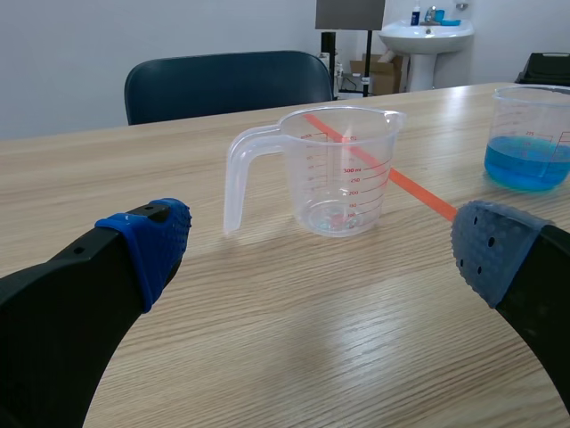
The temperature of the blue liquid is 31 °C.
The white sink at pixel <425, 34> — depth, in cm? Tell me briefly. 171.2 centimetres from the camera.
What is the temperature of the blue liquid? 31 °C
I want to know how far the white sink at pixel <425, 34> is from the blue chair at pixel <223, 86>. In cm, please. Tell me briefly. Best guess: 144.1 centimetres.
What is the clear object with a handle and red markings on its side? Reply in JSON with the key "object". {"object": "measuring jug"}
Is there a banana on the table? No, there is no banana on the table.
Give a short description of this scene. Two clear plastic measuring containers stand on a pale wooden table, one empty and one holding blue liquid, and a thin orange-red strip or stick is also in view. Two dark gripper fingers with blue and greyish-blue textured tips reach in from the sides. A dark chair and a white sink are visible behind the table.
